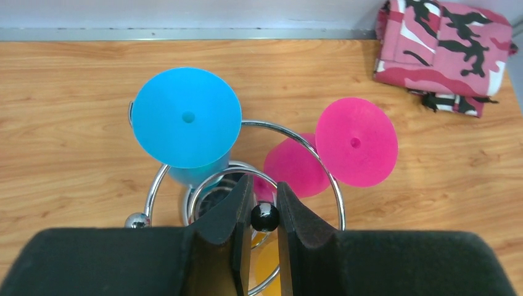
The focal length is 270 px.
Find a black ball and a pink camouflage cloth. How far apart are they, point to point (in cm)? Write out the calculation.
Black ball: at (264, 214), depth ≈ 11.4 cm
Pink camouflage cloth: at (447, 46), depth ≈ 48.4 cm
Difference across the image ≈ 39.9 cm
Depth difference = 48.4 − 11.4 = 37.0 cm
Distance = √(difference across the image² + depth difference²) = √(39.9² + 37.0²) = 54.4 cm
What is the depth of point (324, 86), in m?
0.50
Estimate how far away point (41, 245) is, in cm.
3.3
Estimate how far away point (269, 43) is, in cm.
49.4
